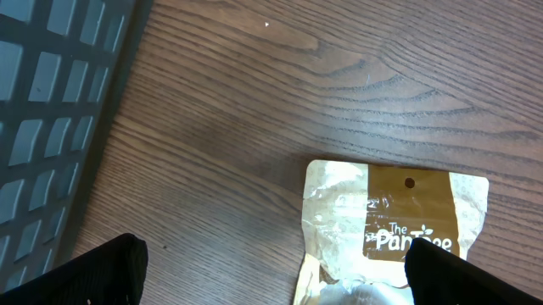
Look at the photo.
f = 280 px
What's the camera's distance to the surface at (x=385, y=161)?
22.8 centimeters
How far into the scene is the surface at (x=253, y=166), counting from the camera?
23.7 centimeters
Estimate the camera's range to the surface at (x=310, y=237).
20.7 centimeters
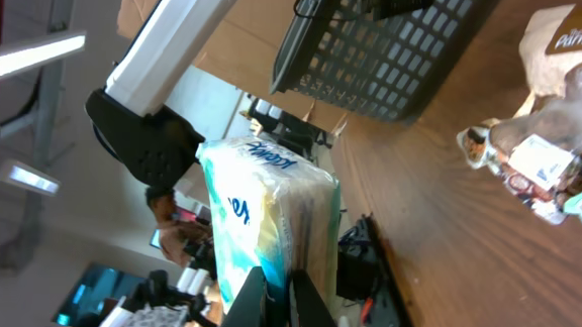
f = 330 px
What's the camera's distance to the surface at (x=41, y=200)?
415.0 centimeters
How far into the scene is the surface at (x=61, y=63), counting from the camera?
350.0 centimeters
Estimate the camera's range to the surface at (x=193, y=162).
40.2 centimeters
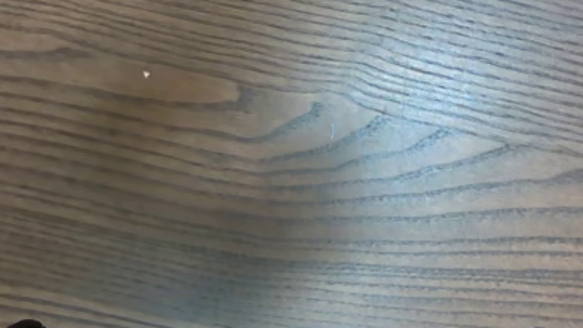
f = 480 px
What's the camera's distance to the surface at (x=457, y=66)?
23.1 centimeters
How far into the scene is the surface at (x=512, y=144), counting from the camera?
23.6 centimeters
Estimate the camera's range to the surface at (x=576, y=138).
23.7 centimeters
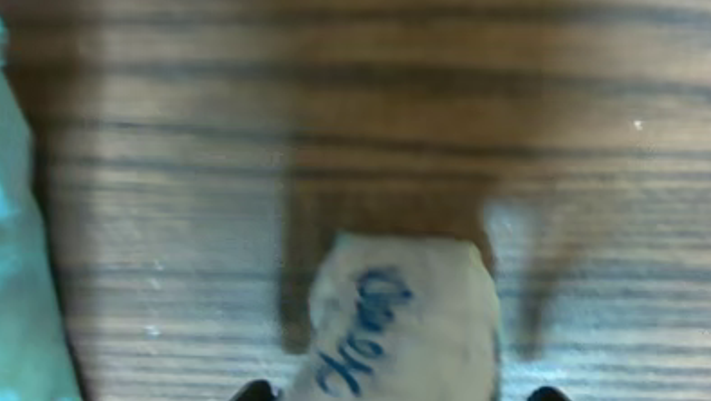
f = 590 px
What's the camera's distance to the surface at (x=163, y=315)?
10.7 centimeters
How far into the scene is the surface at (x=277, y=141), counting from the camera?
8.7 centimeters
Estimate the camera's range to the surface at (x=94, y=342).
11.2 centimeters
